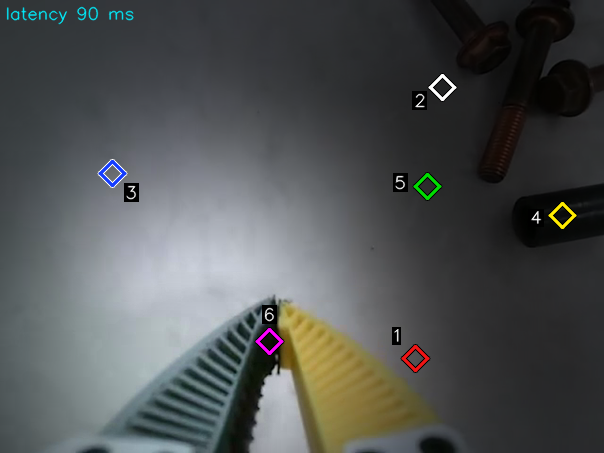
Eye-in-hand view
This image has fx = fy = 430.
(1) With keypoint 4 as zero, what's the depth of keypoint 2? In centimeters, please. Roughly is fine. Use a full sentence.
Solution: The distance from the camera to keypoint 2 exceeds that to keypoint 4 by 3 cm.
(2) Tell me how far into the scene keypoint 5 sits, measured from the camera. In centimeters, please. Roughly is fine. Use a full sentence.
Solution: Seen from the camera, keypoint 5 lies at a depth of 16 cm.
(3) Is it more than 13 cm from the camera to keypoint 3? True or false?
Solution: True
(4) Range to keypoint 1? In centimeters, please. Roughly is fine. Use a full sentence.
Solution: Keypoint 1 is at a depth of 15 cm.
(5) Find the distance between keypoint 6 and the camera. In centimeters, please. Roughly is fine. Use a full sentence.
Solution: Keypoint 6 lies at roughly 12 cm from the camera.
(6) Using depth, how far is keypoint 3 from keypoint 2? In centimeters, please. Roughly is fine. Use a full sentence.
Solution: The distance separating keypoint 3 and keypoint 2 is roughly 13 cm.
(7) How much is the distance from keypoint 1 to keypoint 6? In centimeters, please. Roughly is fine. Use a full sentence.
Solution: The estimated distance from keypoint 6 to keypoint 1 is 6 cm.
